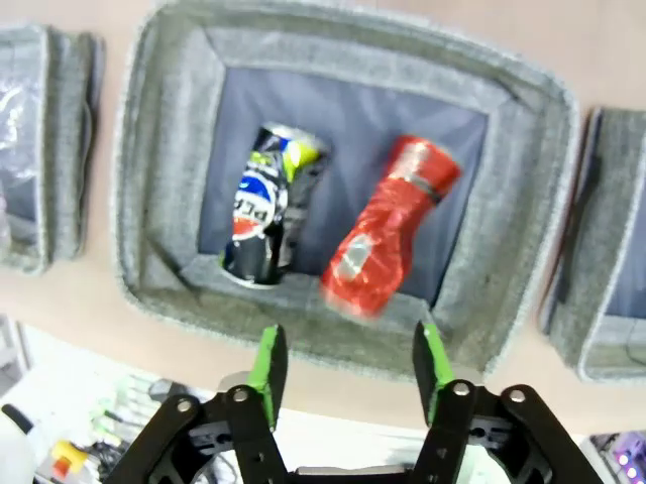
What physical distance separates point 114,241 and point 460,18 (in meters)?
0.308

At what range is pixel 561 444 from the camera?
75 millimetres

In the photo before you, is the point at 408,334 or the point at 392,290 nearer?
the point at 392,290

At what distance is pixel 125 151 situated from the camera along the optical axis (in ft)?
0.709

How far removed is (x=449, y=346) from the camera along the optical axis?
28.6 cm

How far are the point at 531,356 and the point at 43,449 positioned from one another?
64.3 centimetres

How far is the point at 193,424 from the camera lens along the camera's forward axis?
96 mm

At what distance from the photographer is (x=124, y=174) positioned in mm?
221

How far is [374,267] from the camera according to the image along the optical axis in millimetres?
235

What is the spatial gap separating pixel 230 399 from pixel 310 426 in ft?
1.619

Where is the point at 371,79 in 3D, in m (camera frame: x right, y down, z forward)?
(0.037, -0.126, 0.254)

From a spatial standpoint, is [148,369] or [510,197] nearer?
[510,197]

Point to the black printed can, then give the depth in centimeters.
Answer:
(270, 207), 24.1 centimeters

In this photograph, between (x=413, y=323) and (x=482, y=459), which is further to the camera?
(x=482, y=459)

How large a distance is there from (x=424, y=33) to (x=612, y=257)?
0.645ft

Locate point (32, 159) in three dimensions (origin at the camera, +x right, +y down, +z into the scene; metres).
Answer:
(-0.287, -0.089, 0.280)

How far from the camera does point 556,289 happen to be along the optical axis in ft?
0.943

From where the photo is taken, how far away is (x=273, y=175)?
23.5 cm
